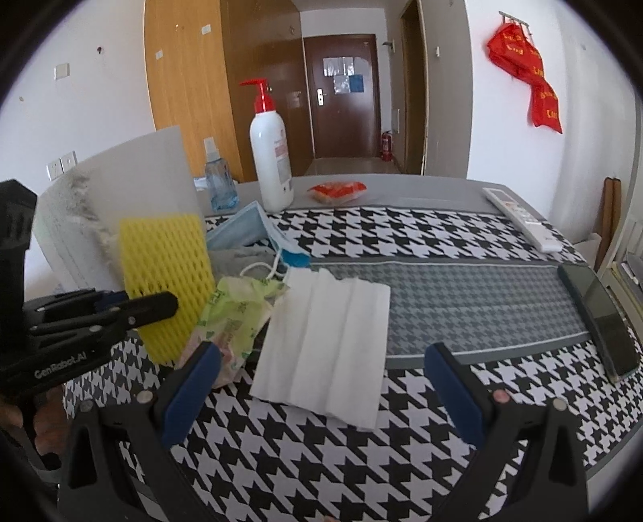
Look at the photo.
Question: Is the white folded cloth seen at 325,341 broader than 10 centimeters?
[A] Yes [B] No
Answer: B

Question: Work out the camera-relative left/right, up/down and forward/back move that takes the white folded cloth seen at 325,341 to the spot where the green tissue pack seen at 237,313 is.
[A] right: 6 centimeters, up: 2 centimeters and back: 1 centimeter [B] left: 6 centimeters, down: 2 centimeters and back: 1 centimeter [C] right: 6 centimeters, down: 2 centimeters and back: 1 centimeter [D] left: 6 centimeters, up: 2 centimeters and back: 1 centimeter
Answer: D

